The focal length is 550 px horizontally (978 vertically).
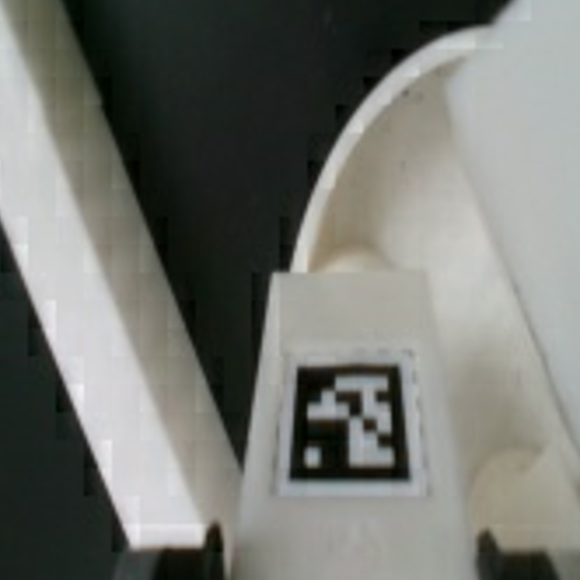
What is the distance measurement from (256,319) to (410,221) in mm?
53

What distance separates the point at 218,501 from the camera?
0.543ft

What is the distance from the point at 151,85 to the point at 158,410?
58 millimetres

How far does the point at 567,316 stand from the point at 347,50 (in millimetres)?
101

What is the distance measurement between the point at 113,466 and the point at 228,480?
36 mm

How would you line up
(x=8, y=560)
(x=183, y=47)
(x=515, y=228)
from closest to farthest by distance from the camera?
(x=515, y=228) < (x=183, y=47) < (x=8, y=560)

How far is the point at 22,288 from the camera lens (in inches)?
7.47

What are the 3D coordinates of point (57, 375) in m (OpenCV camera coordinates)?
(-0.079, 0.016, 0.192)

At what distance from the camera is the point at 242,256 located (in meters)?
0.174

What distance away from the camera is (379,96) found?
13.6 centimetres

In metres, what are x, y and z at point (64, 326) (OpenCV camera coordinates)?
(-0.061, 0.006, 0.154)

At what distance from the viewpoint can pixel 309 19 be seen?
0.529ft

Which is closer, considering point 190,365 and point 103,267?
point 103,267

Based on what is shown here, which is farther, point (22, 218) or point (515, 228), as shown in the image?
point (22, 218)

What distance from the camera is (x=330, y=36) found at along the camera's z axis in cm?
16.1

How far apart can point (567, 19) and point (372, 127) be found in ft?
0.240

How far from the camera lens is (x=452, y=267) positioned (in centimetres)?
15.2

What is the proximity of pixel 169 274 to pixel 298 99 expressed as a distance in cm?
5.3

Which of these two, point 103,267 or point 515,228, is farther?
point 103,267

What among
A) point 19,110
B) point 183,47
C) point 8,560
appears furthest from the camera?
point 8,560

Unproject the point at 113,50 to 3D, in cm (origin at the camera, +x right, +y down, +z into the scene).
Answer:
(-5.4, -4.2, 17.4)

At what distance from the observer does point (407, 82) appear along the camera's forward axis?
0.135 m

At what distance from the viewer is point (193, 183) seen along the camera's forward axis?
174 millimetres
